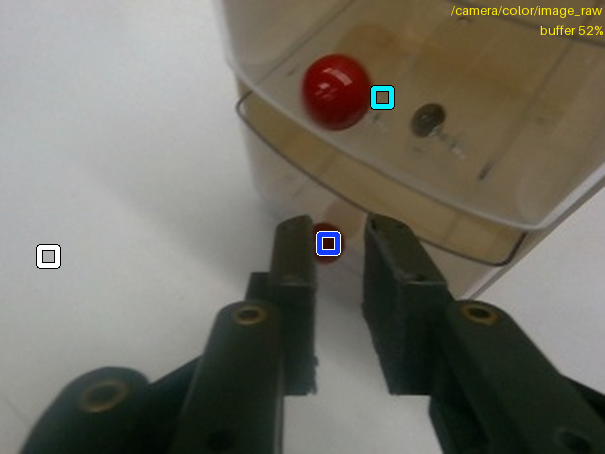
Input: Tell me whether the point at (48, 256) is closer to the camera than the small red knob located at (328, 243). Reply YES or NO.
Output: NO
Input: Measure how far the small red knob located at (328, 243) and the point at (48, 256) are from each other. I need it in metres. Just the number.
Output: 0.168
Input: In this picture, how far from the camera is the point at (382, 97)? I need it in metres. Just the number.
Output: 0.254
